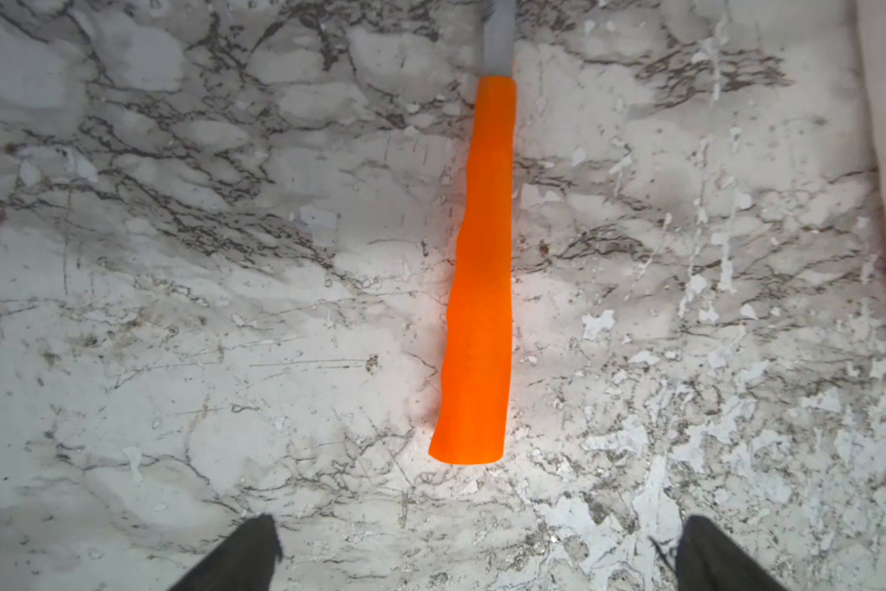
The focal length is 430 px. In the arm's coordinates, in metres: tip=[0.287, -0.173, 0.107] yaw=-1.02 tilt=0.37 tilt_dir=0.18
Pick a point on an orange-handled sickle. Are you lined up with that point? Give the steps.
Orange-handled sickle: pixel (470, 430)
Going straight down, the gripper lands at: (438, 396)
Offset right in the image ≈ 0.013 m
Offset up in the image ≈ -0.011 m
Image right, in the arm's axes = (cos(yaw), sin(yaw)) = (cos(-1.02), sin(-1.02)) = (0.523, -0.852)
Image up, in the arm's axes = (-sin(yaw), cos(yaw)) = (0.852, 0.523)
Move = offset right · image right + offset up · image up = 0.013 · (0.523, -0.852) + (-0.011) · (0.852, 0.523) = (-0.003, -0.017) m
Goal = tip + move = (0.287, -0.173) + (-0.003, -0.017) = (0.284, -0.190) m
Distance to move = √((-0.003)² + (-0.017)²) = 0.017 m
Lined up (within 0.02 m)? 0.017 < 0.02, so yes
